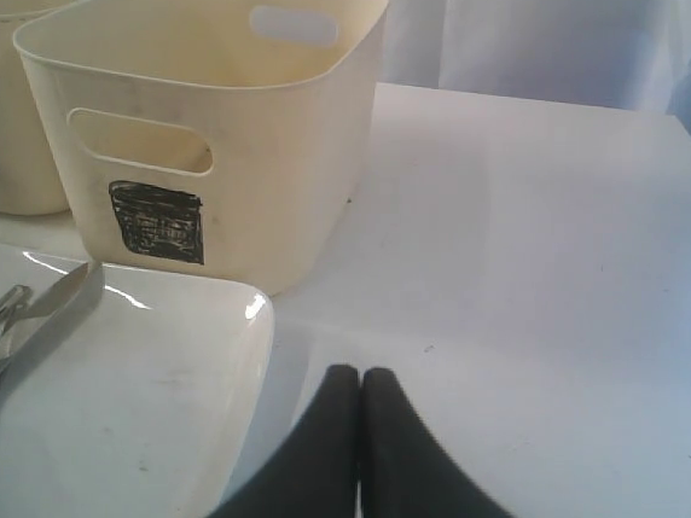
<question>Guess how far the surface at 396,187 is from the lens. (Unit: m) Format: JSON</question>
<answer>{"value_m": 0.517}</answer>
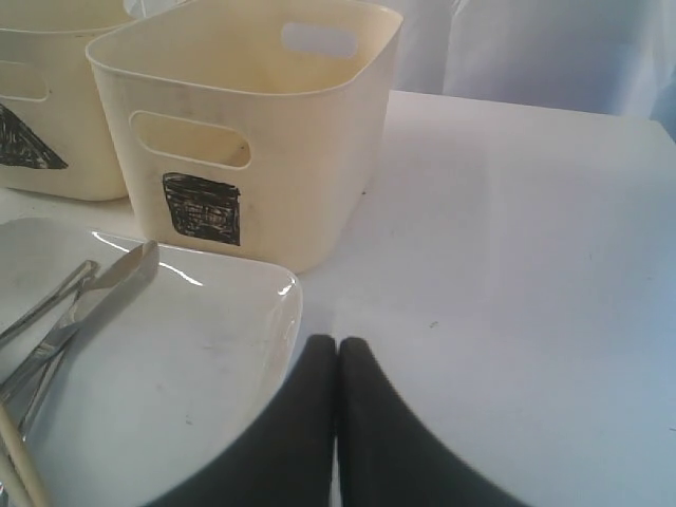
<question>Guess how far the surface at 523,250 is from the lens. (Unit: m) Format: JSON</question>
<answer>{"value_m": 0.428}</answer>
